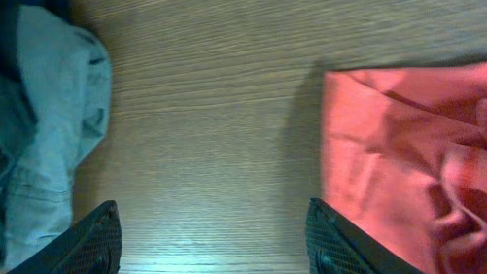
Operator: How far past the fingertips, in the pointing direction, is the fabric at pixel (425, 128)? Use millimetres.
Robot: 128
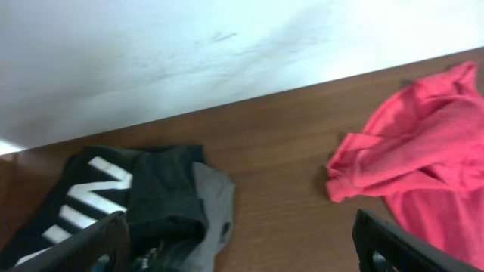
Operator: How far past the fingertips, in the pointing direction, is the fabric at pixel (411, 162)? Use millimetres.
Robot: 242
